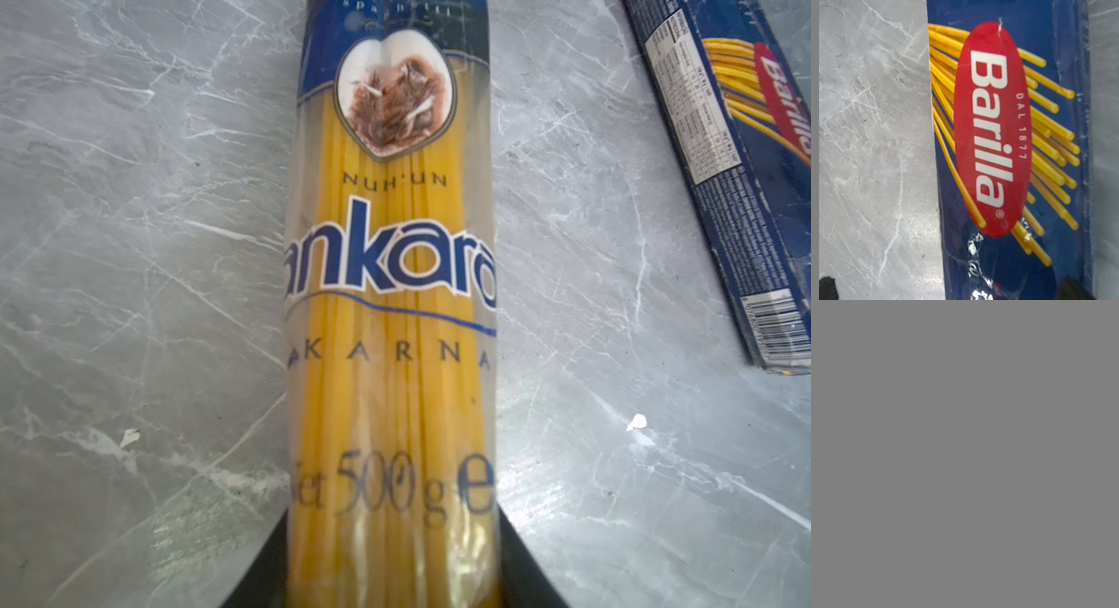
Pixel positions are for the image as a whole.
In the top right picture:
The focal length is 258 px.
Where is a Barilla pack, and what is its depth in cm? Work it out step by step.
Pixel: (1010, 121)
Endpoints: (936, 153), (1088, 145)
Span in the image = sqrt((1088 - 936)^2 + (153 - 145)^2) = 152 px
Real span: about 6.5 cm
Distance from the camera = focal length * real span / span in the image = 258 * 6.5 / 152 = 11.0 cm
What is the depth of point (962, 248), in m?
0.112
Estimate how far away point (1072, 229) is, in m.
0.102
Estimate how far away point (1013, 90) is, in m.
0.106
